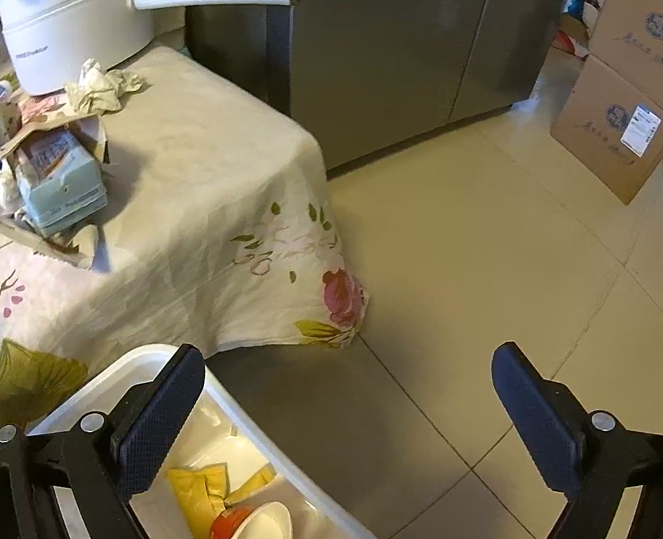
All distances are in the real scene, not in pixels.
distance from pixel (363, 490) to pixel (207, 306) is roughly 12.1 in
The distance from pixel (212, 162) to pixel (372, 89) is 15.0 in.
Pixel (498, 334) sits 20.1 in from the camera.
